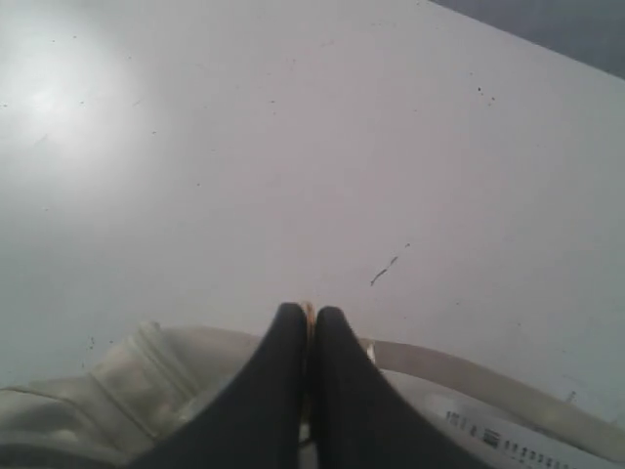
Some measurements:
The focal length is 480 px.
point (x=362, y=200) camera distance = 37.9 cm
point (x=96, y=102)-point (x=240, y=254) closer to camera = point (x=240, y=254)
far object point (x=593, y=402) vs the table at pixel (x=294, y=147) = the table at pixel (x=294, y=147)
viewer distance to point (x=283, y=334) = 9.8 cm
